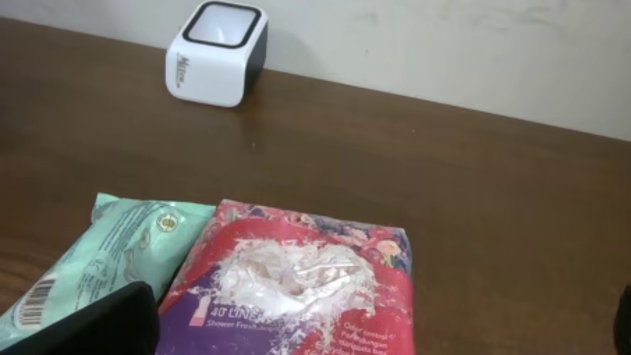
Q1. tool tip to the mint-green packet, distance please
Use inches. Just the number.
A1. 9.1

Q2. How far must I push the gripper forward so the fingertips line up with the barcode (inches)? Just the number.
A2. 4.1

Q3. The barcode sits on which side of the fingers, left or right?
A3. left

